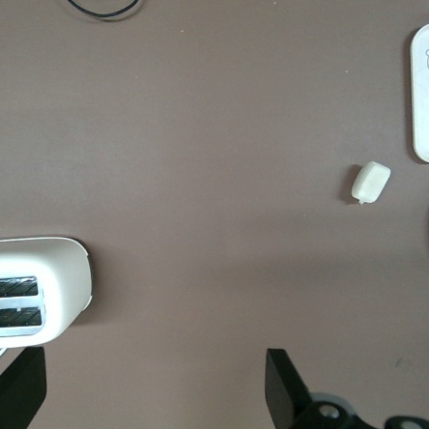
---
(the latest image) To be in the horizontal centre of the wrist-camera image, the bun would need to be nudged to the left.
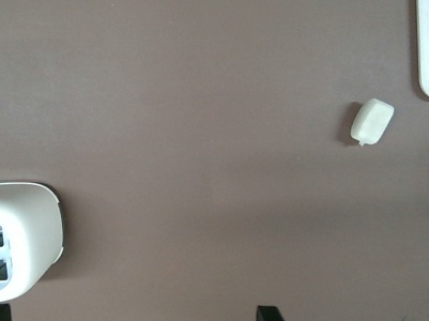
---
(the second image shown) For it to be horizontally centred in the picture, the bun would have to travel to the left.
